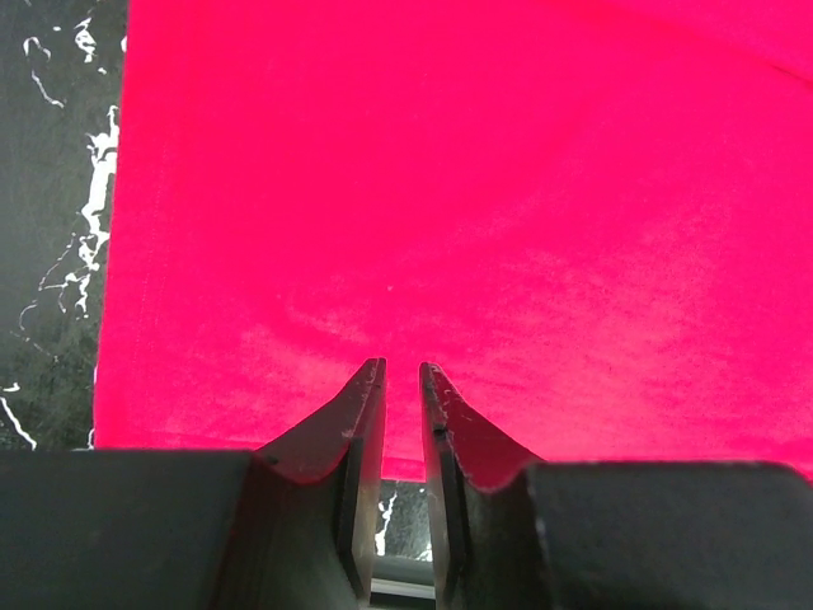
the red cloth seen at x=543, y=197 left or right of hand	Right
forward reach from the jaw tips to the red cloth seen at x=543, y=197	10cm
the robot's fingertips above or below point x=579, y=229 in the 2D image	Below
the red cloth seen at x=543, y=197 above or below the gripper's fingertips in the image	Above
